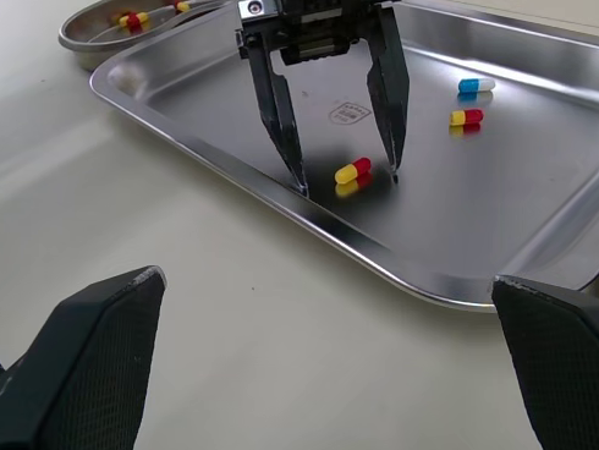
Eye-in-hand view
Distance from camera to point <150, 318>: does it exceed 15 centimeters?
Nope.
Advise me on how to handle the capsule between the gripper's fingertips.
Close the fingertips slowly and grip it lightly so it isn't crushed or flicked away.
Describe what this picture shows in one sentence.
A black two-fingered gripper reaches into a shiny metal tray holding a few two-coloured capsules, with another metal dish of capsules behind it and two dark gripper fingers at the lower edges of the view.
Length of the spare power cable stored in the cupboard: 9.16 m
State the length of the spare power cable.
9.16 m
